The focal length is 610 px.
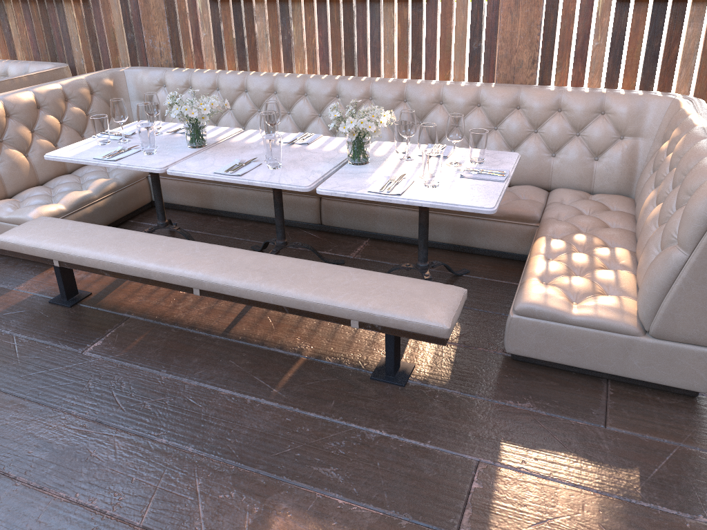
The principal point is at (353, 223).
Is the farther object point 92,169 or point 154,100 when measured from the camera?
point 92,169

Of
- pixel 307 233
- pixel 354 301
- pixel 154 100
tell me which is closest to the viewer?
pixel 354 301

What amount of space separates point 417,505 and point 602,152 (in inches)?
94.8

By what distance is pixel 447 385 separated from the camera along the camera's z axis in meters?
2.49

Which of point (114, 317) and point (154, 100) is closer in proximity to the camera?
point (114, 317)

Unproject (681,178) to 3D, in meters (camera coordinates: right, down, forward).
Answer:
(1.37, -0.19, 2.55)

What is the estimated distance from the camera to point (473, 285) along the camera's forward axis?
3.23m

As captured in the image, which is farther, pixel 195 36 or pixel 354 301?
pixel 195 36

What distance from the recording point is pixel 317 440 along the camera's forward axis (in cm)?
222

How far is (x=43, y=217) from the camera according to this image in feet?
10.6

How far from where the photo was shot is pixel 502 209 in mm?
3392

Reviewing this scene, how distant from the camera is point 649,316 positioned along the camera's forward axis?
2.30 metres

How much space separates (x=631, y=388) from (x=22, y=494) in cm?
226

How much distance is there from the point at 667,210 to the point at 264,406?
1818mm

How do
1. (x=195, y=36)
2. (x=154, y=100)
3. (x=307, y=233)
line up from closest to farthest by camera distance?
(x=154, y=100) < (x=307, y=233) < (x=195, y=36)

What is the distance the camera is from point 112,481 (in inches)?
81.6

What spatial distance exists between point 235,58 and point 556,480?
363 centimetres

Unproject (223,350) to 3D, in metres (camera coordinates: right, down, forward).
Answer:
(-0.59, 0.57, 2.75)

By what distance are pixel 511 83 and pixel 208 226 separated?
2.16 meters

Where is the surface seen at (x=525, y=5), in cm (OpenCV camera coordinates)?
(102, -130, 365)

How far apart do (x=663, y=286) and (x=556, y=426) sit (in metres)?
0.65

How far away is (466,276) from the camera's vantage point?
333cm

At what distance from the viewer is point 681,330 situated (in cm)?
226
